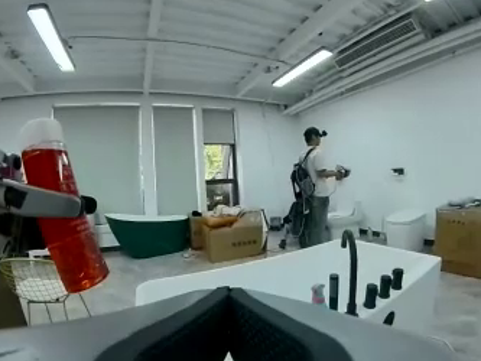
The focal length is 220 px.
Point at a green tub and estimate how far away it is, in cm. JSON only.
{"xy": [146, 233], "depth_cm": 278.1}
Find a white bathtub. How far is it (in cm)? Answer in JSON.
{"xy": [266, 282], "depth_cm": 112.6}
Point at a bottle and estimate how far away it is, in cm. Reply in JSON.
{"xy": [72, 247], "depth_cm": 19.9}
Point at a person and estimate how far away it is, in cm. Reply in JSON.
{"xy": [321, 185], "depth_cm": 236.0}
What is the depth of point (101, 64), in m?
2.50
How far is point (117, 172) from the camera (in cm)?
333.3
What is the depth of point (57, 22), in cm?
152.3
